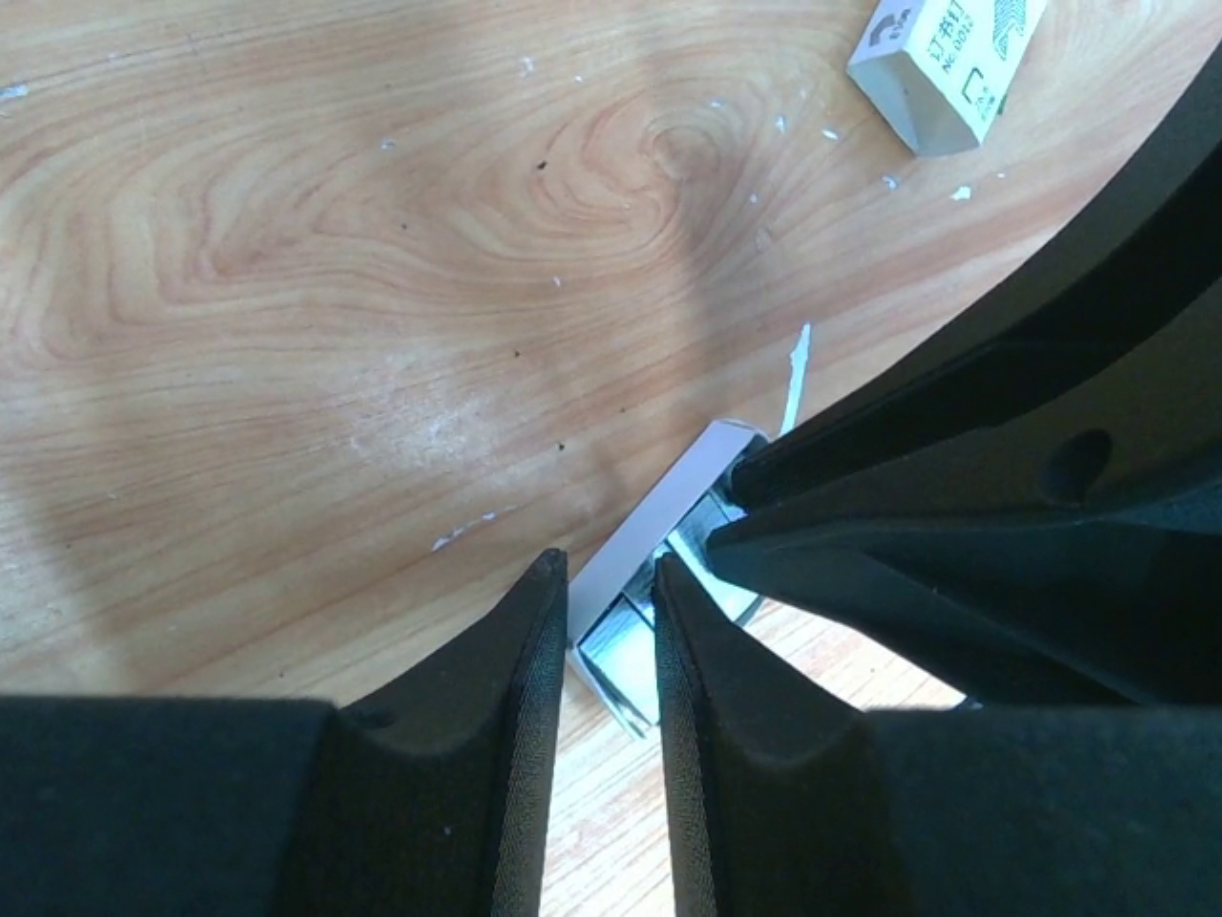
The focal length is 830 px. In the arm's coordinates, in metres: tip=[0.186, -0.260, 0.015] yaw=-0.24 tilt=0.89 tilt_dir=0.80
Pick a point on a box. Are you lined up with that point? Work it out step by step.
Box: at (936, 58)
Where the gripper would land if lowered straight down: (600, 566)
Error right in the picture ≈ 0.068 m
Error up in the picture ≈ 0.098 m
Picture right, in the arm's axes = (cos(yaw), sin(yaw)) = (cos(-0.24), sin(-0.24)) = (0.971, -0.238)
Picture up, in the arm's axes = (-sin(yaw), cos(yaw)) = (0.238, 0.971)
Move = error right × picture right + error up × picture up = 0.068 × (0.971, -0.238) + 0.098 × (0.238, 0.971) = (0.089, 0.079) m
Target = tip + move = (0.186, -0.260) + (0.089, 0.079) = (0.275, -0.181) m
Length of the move = √(0.089² + 0.079²) = 0.119 m
Lined up (within 0.02 m)? 0.119 ≥ 0.02, so no
